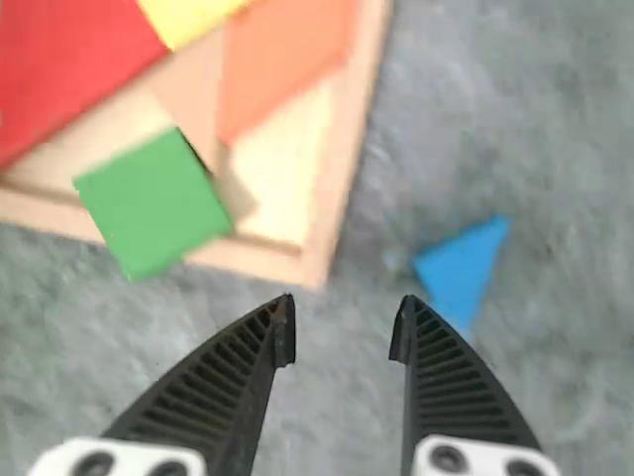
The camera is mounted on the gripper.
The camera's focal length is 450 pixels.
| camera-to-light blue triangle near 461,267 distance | 15.7 cm |
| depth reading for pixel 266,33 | 13.8 cm |
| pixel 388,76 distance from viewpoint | 15.2 cm |
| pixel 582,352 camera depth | 17.1 cm |
